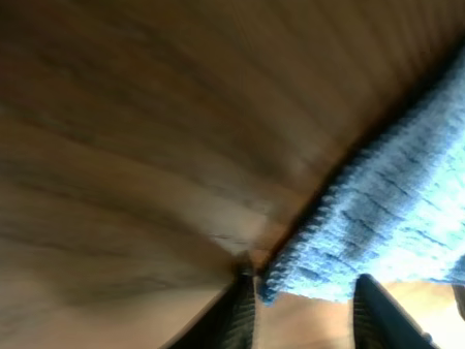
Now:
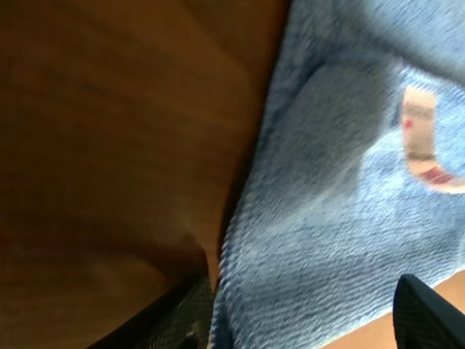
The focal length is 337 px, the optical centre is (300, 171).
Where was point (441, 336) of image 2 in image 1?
on the gripper
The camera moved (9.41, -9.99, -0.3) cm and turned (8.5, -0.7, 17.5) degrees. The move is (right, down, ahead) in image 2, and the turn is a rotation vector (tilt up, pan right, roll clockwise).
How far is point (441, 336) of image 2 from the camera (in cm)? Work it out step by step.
Same point in image 1: it moves with the camera, so can't triangulate
Depth ~ 6.5 cm
